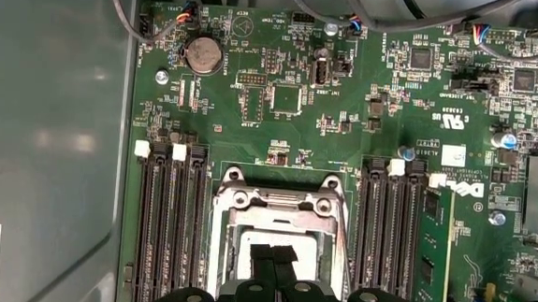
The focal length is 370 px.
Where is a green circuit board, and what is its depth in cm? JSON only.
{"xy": [291, 117], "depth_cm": 21.1}
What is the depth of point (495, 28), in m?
0.207
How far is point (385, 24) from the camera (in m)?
0.198
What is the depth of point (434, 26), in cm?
20.2
